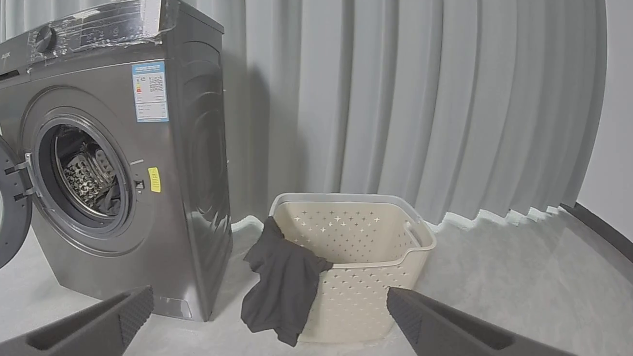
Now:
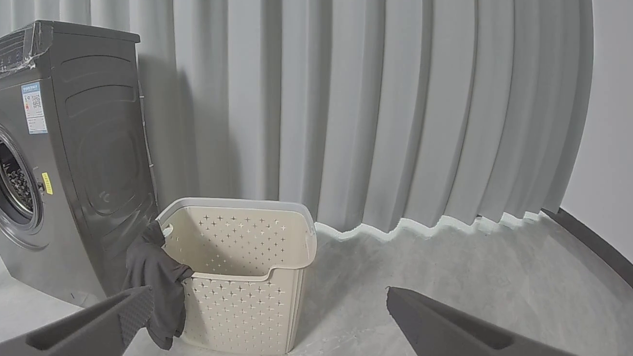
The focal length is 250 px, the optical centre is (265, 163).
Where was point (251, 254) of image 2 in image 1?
[341, 247]
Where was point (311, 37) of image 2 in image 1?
[385, 42]
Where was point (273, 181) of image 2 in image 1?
[337, 178]
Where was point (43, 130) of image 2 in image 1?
[161, 117]
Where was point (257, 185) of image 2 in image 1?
[326, 182]
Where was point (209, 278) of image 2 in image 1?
[345, 268]
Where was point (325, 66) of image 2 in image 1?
[393, 69]
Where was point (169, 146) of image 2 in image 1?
[237, 142]
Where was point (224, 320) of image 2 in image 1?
[343, 309]
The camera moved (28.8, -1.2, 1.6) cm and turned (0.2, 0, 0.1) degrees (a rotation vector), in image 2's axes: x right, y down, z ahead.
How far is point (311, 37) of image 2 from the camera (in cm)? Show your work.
In image 1: (385, 42)
Lens distortion: too large to triangulate
Estimated depth: about 81.6 cm
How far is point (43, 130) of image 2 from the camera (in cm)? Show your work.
In image 1: (161, 117)
Lens distortion: too large to triangulate
Estimated depth: about 43.0 cm
